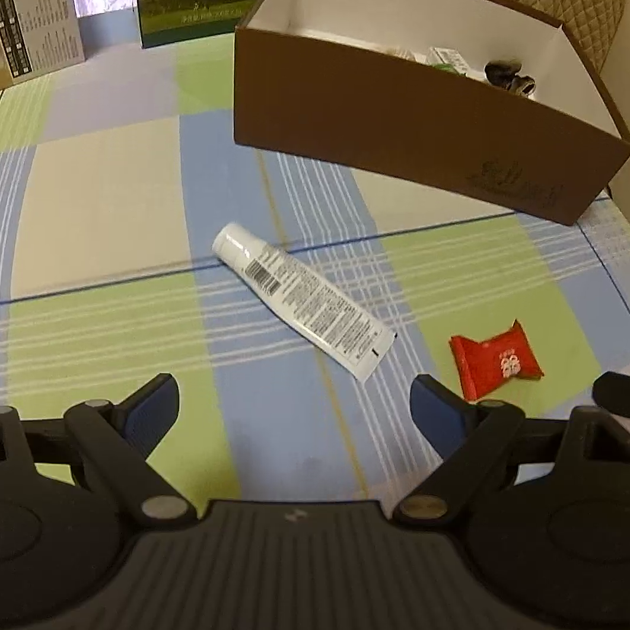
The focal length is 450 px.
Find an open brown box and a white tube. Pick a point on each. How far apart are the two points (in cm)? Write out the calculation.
Open brown box: pixel (426, 133), depth: about 33.1 cm
White tube: pixel (301, 301), depth: about 29.8 cm
Offset across the image: about 16.5 cm
Depth offset = 33.1 - 29.8 = 3.3 cm
Straight-line distance = sqrt(offset across the image^2 + depth offset^2) = sqrt(16.5^2 + 3.3^2) = 16.8 cm
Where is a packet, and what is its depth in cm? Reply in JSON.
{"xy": [495, 364], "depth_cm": 27.5}
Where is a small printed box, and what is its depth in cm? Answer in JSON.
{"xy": [2, 26], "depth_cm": 34.2}
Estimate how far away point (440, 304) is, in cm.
31.9
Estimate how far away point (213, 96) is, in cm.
41.7
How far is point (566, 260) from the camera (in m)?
0.357
